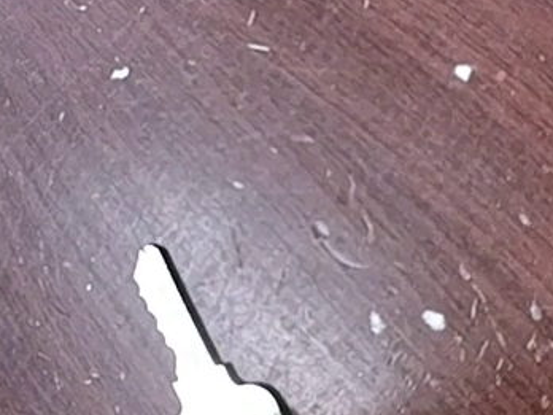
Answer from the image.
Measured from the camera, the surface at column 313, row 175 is ten centimetres away.
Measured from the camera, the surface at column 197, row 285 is ten centimetres away.
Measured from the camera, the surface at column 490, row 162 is eight centimetres away.
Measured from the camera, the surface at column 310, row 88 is ten centimetres away.
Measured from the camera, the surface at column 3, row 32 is thirteen centimetres away.
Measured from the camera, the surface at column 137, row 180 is eleven centimetres away.
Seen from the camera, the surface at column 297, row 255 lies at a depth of ten centimetres.
